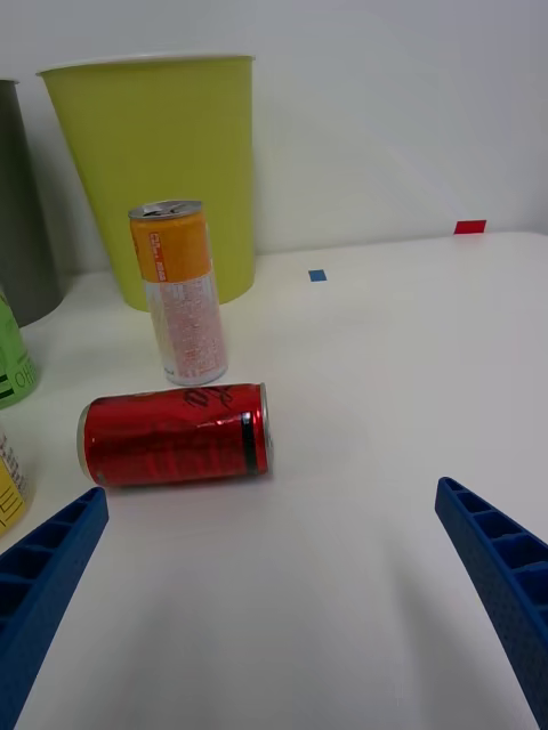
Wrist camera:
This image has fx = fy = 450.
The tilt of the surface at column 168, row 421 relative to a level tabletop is 42 degrees.
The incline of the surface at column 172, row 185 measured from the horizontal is 85 degrees.
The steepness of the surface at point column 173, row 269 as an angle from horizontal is 90 degrees.
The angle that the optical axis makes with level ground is 32 degrees.
